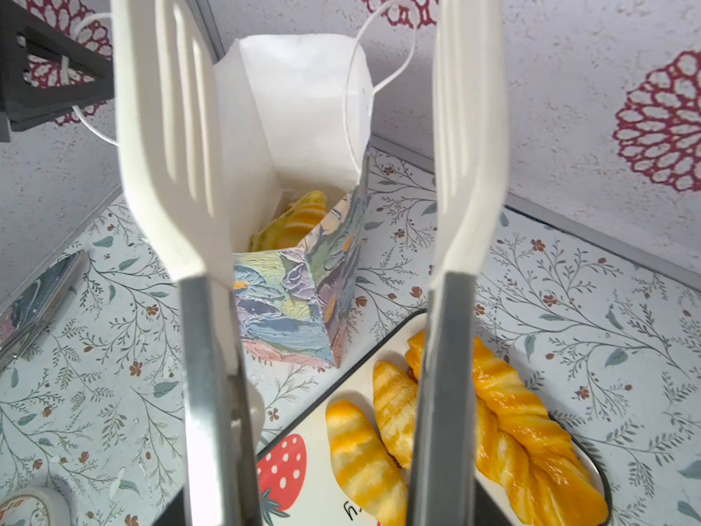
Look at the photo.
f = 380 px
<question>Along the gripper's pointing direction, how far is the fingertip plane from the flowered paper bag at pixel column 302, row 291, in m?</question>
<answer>approximately 0.188 m</answer>
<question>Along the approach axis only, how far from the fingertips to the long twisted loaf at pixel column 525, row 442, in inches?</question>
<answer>approximately 8.0 in</answer>
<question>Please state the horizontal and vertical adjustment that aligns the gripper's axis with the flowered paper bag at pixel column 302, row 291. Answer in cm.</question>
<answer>left 2.6 cm, then down 6.2 cm</answer>
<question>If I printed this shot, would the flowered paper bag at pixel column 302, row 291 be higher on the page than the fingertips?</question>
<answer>yes</answer>
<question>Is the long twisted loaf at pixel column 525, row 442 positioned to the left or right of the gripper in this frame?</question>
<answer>right</answer>
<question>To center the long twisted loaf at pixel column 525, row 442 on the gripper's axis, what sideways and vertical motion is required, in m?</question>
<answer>right 0.195 m, then down 0.237 m</answer>
